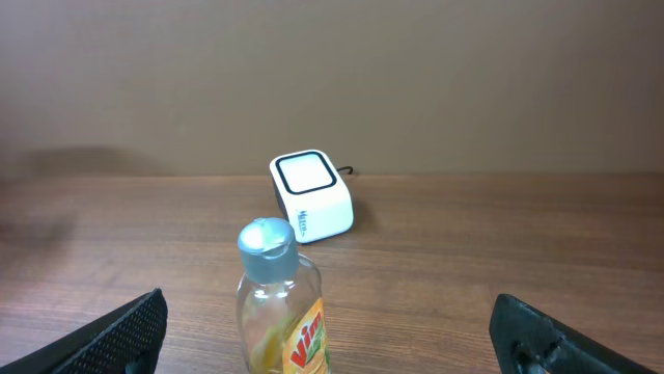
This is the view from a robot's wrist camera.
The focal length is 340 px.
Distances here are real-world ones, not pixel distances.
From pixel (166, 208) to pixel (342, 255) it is 14 inches.
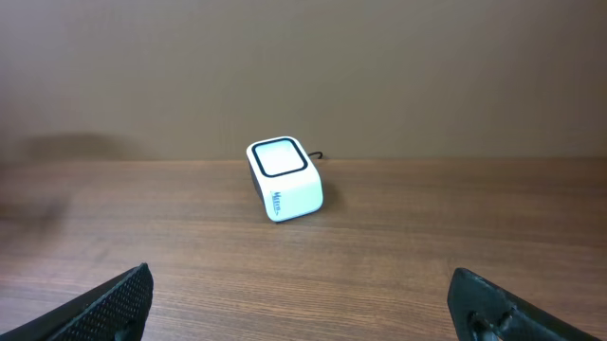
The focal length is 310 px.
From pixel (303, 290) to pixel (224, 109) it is 17 inches.
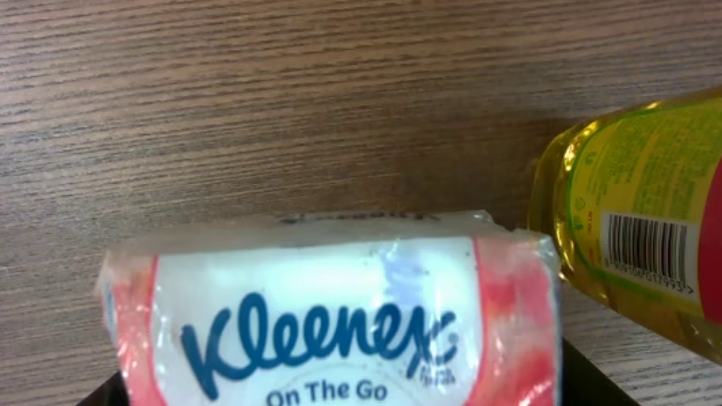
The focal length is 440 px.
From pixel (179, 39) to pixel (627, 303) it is 6 inches.
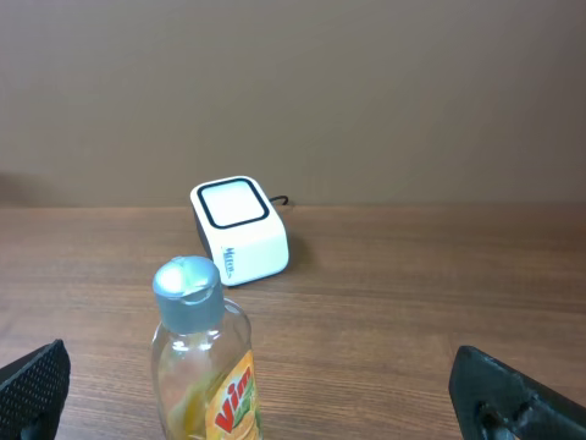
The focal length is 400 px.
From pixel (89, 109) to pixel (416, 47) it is 19 inches.
